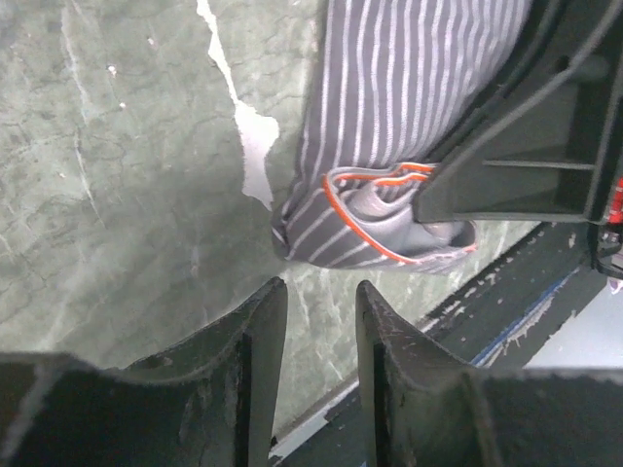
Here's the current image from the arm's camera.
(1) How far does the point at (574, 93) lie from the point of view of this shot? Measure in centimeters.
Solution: ~17.1 centimeters
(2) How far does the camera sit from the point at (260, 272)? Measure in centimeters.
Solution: ~16.4 centimeters
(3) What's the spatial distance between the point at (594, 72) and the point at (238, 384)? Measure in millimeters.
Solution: ~181 millimeters
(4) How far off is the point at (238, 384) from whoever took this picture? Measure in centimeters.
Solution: ~7.7 centimeters
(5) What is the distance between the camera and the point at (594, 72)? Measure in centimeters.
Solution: ~16.4 centimeters
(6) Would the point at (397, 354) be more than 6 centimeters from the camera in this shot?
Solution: yes
